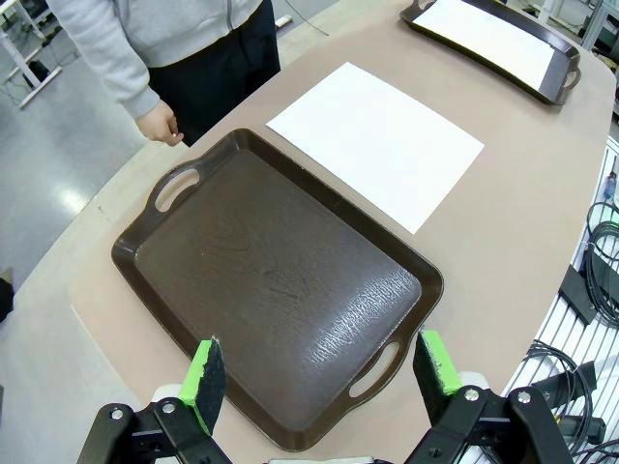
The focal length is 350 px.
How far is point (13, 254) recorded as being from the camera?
1.579m

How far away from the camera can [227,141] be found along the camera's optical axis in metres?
0.524

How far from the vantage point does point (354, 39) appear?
63.5 cm

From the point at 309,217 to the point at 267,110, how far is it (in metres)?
0.223

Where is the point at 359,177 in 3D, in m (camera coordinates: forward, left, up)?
(0.509, -0.074, 0.089)

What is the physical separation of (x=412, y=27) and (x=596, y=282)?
65.2 centimetres

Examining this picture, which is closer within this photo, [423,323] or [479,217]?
[423,323]

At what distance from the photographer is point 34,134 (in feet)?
6.427

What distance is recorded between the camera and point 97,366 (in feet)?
4.252

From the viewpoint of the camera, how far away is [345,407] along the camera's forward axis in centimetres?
37.6

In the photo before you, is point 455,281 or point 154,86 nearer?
point 455,281

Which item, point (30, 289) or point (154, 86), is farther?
point (30, 289)

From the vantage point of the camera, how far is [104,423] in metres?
0.078

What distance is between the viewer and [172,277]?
469 mm

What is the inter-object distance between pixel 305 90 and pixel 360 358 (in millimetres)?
452

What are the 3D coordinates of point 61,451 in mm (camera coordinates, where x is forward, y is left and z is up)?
(1133, 1195, -1034)

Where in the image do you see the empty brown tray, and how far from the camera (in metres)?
(281,291), 0.450 metres

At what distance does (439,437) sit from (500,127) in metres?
0.599

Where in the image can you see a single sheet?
[376, 142]
